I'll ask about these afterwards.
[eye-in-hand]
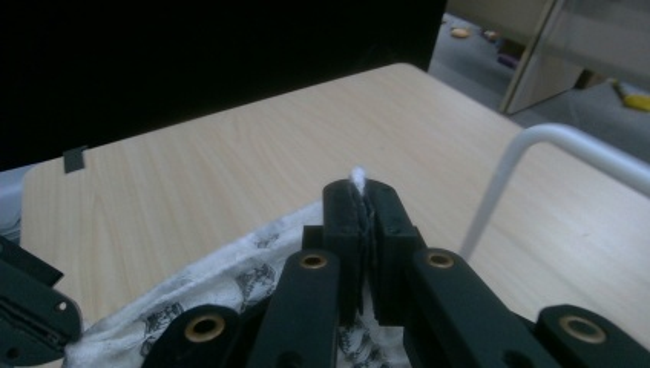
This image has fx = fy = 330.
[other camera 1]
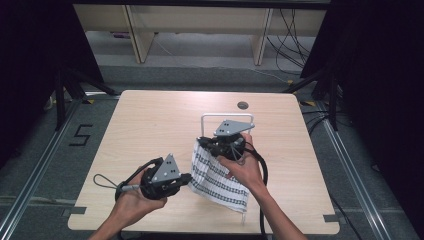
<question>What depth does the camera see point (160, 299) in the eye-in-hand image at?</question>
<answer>~93 mm</answer>
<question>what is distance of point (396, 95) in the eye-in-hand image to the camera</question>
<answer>~527 mm</answer>
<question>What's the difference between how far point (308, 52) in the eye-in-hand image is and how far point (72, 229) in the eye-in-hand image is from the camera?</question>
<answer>~887 mm</answer>
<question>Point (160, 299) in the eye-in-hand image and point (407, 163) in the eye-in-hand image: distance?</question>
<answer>~354 mm</answer>
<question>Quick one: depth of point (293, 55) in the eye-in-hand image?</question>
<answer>~1171 mm</answer>
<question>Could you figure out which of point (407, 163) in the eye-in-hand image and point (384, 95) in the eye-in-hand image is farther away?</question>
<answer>point (384, 95) in the eye-in-hand image</answer>
